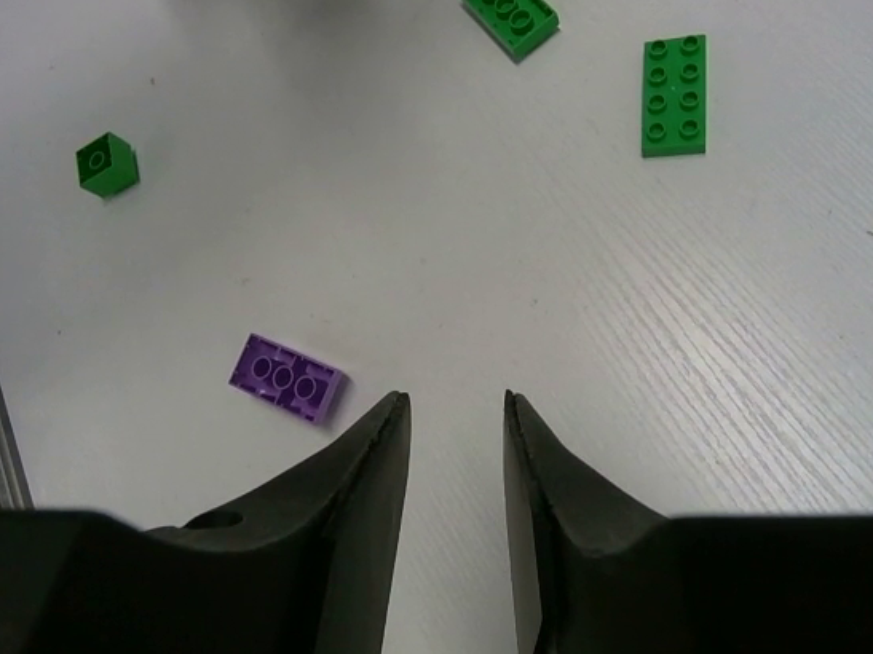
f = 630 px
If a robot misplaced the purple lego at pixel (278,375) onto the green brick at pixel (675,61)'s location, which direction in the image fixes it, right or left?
Left.
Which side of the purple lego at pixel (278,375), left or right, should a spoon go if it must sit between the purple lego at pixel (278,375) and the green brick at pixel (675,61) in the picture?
Right.
